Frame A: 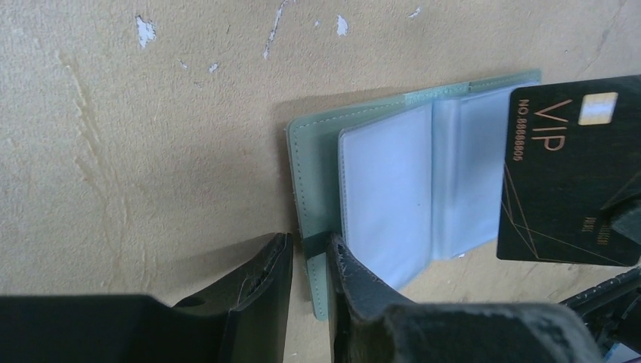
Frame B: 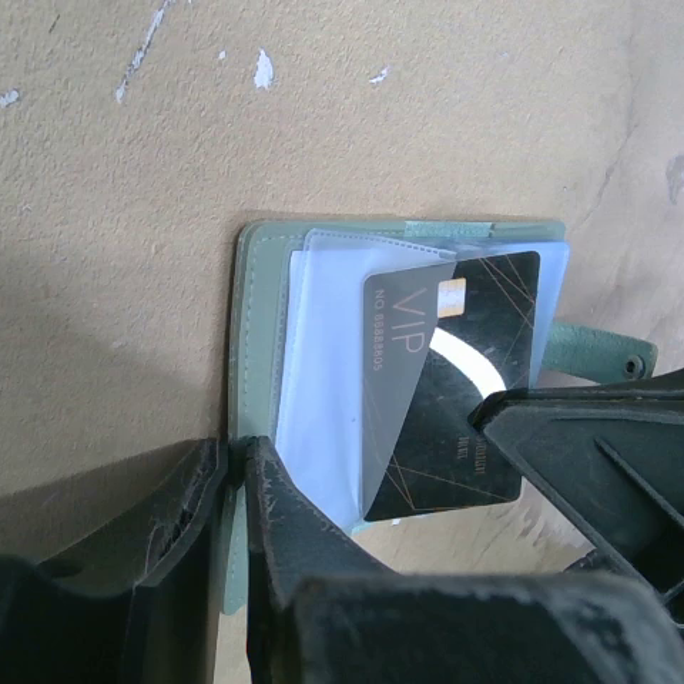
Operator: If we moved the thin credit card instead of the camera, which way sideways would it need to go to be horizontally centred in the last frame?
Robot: left
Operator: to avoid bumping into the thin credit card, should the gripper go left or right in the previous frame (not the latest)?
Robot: left
